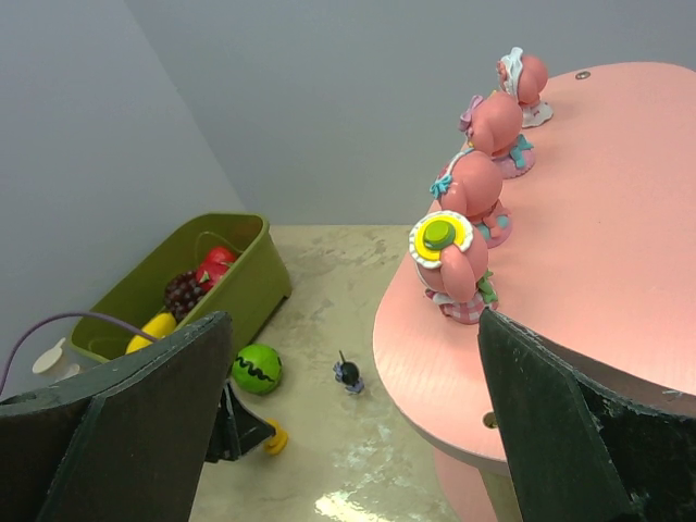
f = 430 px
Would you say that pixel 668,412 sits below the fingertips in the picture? yes
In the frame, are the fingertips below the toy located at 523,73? yes
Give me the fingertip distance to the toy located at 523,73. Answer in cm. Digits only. 28.4
